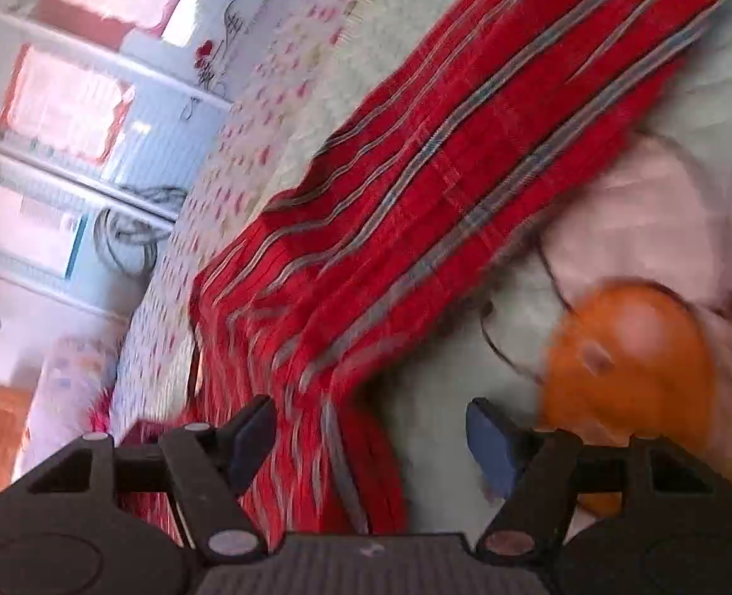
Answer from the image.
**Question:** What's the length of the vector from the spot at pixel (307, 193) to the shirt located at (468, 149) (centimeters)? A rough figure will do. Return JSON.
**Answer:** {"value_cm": 14}

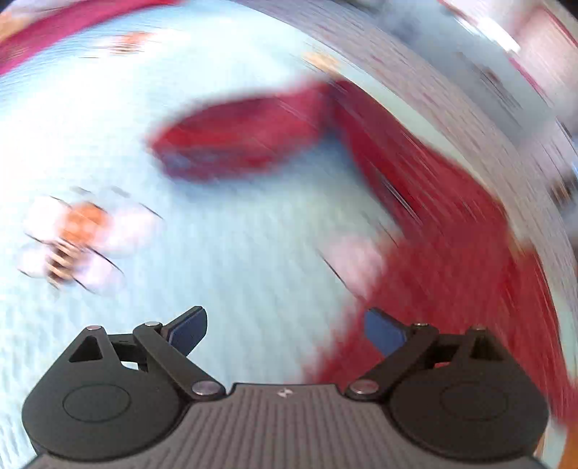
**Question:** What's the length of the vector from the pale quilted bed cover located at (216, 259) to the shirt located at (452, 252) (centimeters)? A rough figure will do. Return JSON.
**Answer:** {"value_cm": 30}

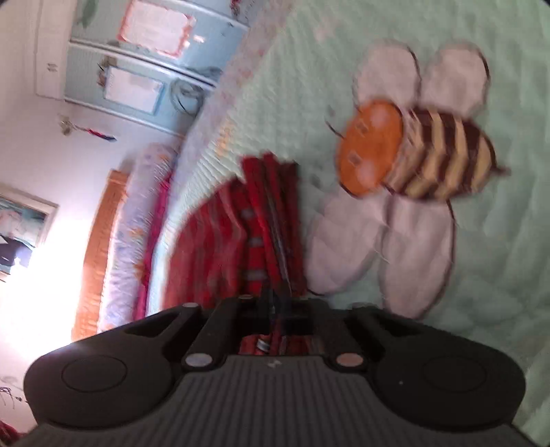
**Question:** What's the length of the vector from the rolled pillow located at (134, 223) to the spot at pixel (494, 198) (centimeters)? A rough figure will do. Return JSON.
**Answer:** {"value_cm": 151}

